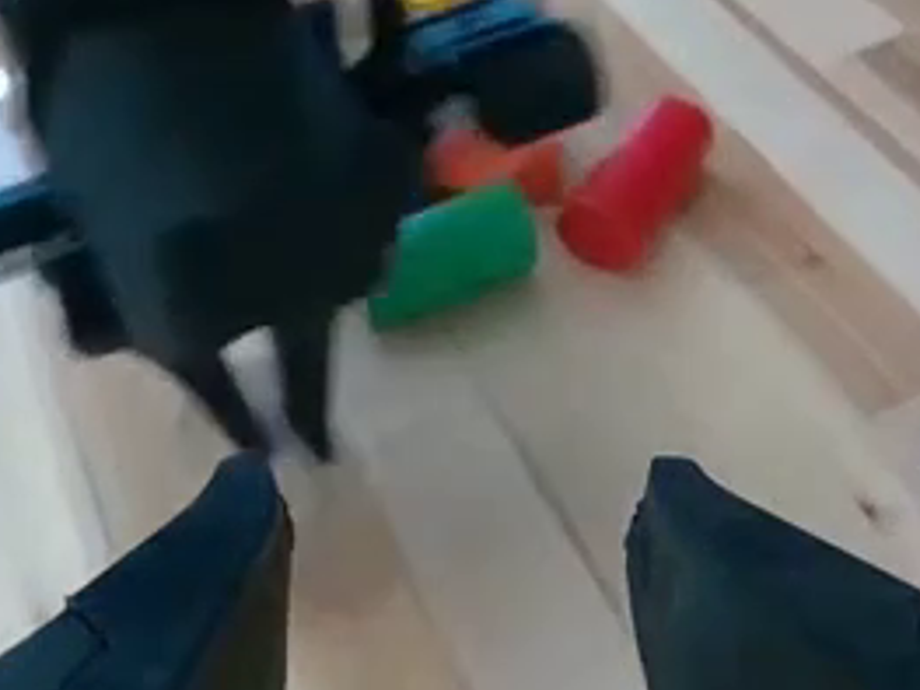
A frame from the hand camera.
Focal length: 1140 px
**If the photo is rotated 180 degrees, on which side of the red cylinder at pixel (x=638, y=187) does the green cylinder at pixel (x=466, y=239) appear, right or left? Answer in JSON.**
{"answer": "right"}

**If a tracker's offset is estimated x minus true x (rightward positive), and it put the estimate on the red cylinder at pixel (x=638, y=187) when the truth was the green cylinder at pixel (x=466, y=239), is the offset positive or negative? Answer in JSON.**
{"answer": "positive"}

